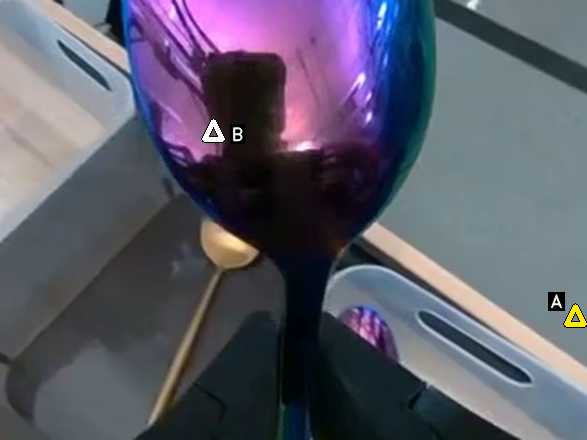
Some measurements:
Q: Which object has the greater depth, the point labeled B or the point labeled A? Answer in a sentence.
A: The point labeled A is further.
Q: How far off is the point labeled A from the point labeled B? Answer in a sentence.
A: My estimate is 134.5 cm.
